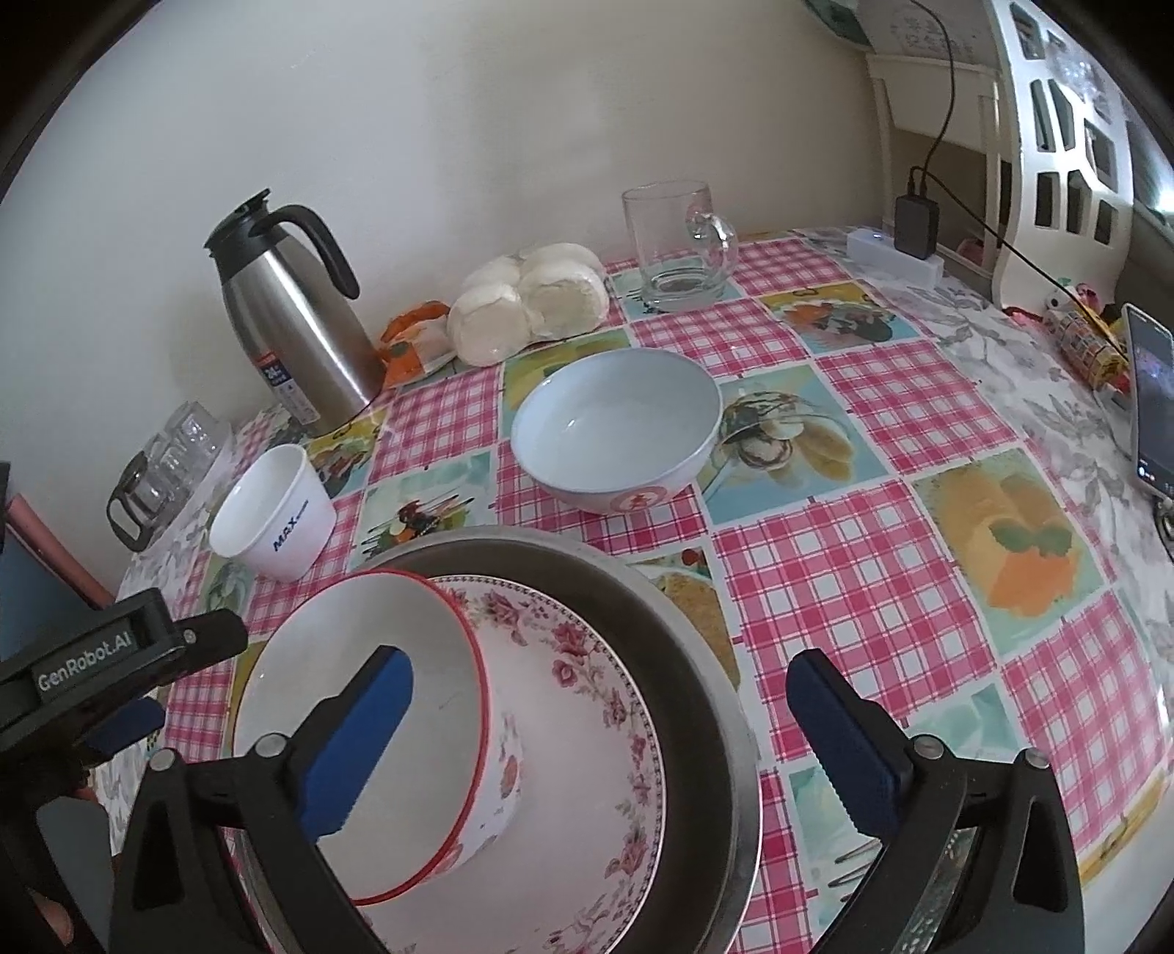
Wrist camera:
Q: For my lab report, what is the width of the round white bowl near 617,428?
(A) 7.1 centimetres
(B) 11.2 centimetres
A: (B)
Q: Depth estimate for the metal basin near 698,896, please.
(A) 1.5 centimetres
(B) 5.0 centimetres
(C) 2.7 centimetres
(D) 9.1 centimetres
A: (D)
